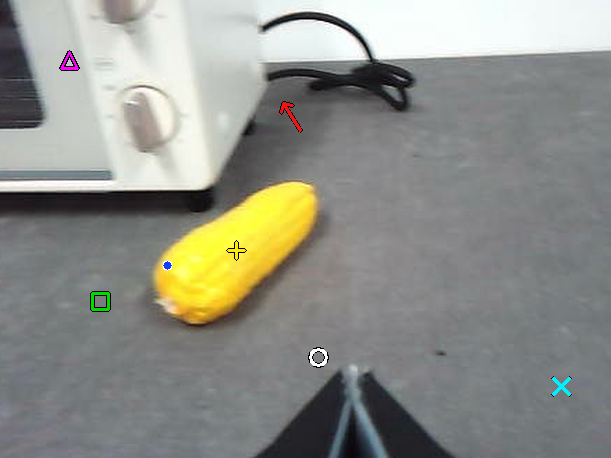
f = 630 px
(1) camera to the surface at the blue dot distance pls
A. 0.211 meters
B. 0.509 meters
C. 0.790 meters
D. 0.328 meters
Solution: D.
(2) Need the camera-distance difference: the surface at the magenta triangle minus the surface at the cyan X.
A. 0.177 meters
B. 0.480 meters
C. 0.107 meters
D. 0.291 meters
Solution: C.
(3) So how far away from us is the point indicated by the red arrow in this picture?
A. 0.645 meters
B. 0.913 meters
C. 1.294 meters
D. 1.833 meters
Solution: A.
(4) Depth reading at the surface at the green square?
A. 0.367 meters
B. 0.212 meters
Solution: A.
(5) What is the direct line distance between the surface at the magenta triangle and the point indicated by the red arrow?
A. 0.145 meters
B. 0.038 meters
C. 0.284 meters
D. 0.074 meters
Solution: C.
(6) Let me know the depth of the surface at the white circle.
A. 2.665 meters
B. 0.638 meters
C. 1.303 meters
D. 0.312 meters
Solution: D.
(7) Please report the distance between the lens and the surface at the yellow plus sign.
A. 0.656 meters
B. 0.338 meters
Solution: B.
